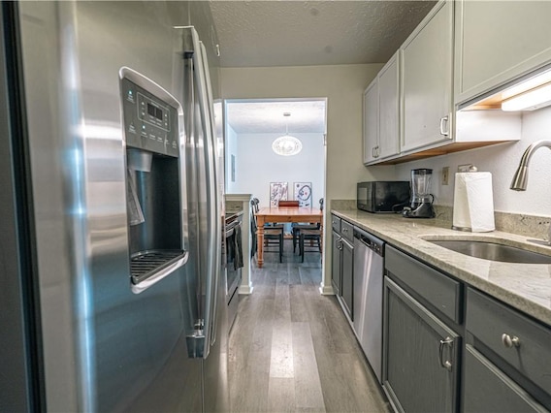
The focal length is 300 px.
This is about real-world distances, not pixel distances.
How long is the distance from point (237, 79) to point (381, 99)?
60.2 inches

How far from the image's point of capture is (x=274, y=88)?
322 cm

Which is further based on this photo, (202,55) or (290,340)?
(290,340)

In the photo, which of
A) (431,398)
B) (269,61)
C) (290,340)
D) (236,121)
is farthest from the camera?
(236,121)

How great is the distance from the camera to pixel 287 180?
7.18m

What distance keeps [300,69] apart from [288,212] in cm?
231

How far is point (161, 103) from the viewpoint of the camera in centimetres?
67

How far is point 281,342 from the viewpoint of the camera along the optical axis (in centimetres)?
224

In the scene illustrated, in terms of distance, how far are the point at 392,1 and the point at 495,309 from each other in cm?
216

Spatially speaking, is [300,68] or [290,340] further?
[300,68]

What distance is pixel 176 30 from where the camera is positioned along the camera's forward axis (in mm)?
734

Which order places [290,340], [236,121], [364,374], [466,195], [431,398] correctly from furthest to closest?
[236,121]
[290,340]
[364,374]
[466,195]
[431,398]

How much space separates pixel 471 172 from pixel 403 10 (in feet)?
4.59

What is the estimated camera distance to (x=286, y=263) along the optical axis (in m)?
4.67

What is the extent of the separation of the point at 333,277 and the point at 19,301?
9.85 feet

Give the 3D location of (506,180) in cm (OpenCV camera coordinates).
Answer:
(120, -13, 158)

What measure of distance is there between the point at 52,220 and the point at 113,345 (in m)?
0.23

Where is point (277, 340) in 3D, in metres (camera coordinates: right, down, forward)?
(0.02, 1.01, 2.27)

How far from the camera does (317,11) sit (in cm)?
219

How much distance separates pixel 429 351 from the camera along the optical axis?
1093 mm

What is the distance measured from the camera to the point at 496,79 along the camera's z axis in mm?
1203

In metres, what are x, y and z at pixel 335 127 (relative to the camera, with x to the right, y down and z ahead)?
(0.63, -0.84, 3.21)

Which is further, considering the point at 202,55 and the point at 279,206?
the point at 279,206
